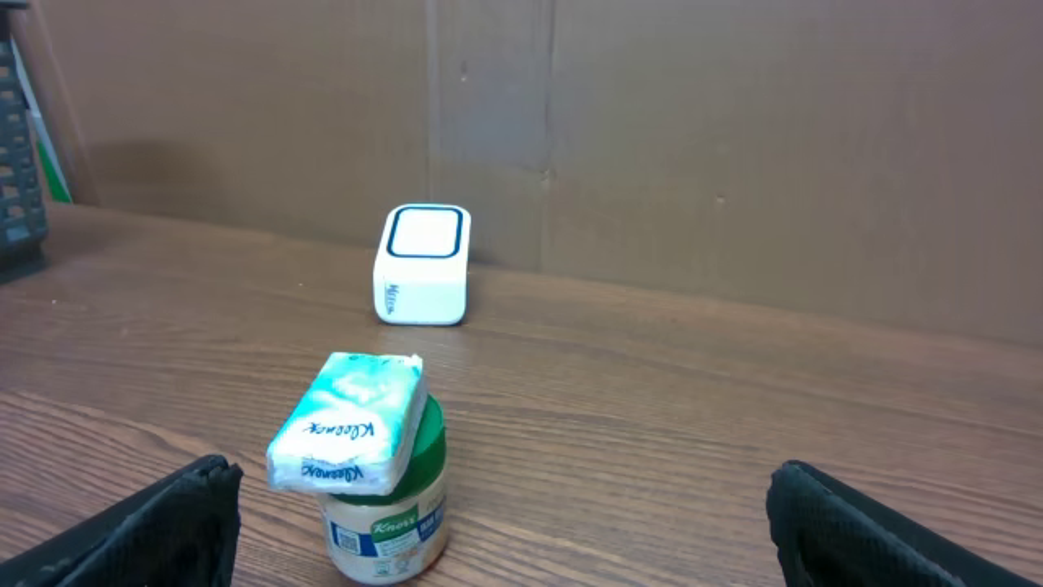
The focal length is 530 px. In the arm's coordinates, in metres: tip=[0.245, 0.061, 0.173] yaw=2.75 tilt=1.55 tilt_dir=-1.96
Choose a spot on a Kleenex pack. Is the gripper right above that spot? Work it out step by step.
Kleenex pack: at (343, 445)
Where the gripper would land: below the picture
Error right in the picture ≈ -0.068 m
Error up in the picture ≈ 0.093 m
Picture right, in the arm's axes = (cos(yaw), sin(yaw)) = (cos(2.75), sin(2.75)) = (-0.924, 0.382)
Picture up, in the arm's axes = (-sin(yaw), cos(yaw)) = (-0.382, -0.924)
Move = error right × picture right + error up × picture up = -0.068 × (-0.924, 0.382) + 0.093 × (-0.382, -0.924) = (0.027, -0.112) m
Target = tip + move = (0.245, 0.061) + (0.027, -0.112) = (0.272, -0.051) m
Length of the move = √(0.027² + (-0.112)²) = 0.115 m
Lined up (within 0.02 m)? 0.115 ≥ 0.02, so no
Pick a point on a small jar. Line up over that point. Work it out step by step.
Small jar: at (385, 529)
Where the gripper would land: below the picture
Error right in the picture ≈ -0.058 m
Error up in the picture ≈ 0.105 m
Picture right, in the arm's axes = (cos(yaw), sin(yaw)) = (cos(2.75), sin(2.75)) = (-0.924, 0.382)
Picture up, in the arm's axes = (-sin(yaw), cos(yaw)) = (-0.382, -0.924)
Move = error right × picture right + error up × picture up = -0.058 × (-0.924, 0.382) + 0.105 × (-0.382, -0.924) = (0.013, -0.119) m
Target = tip + move = (0.245, 0.061) + (0.013, -0.119) = (0.258, -0.058) m
Length of the move = √(0.013² + (-0.119)²) = 0.120 m
Already lined up (within 0.02 m)? 0.120 ≥ 0.02, so no
